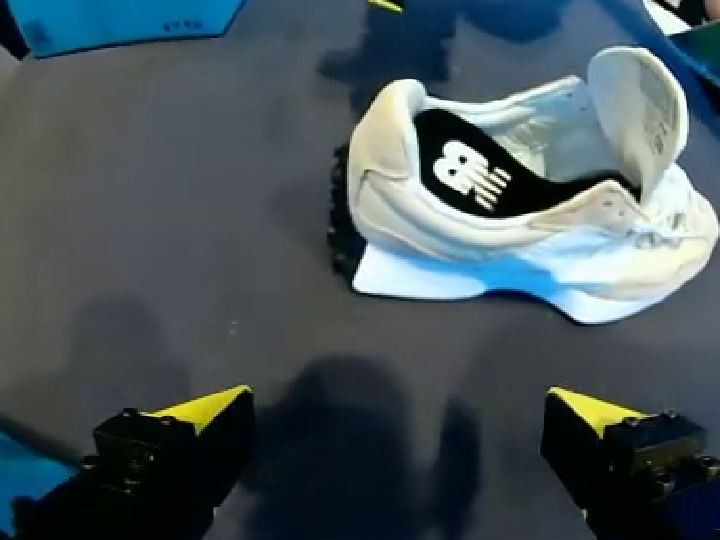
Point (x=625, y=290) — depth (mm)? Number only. 215
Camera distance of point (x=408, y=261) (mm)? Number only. 219
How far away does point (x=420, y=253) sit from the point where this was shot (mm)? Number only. 201
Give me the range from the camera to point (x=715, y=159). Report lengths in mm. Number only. 328
